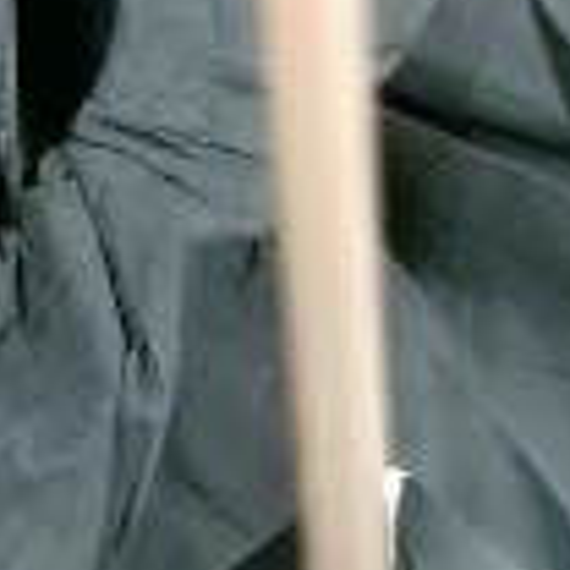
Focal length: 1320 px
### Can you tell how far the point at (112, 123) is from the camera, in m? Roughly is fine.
Close to 0.21m.

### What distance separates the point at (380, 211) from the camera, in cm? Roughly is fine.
About 31cm.

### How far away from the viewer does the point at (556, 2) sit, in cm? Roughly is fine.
Maybe 31cm.

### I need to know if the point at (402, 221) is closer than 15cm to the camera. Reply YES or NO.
NO

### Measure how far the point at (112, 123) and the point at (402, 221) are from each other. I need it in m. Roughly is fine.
Around 0.11m.

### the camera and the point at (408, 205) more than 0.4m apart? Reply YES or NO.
NO

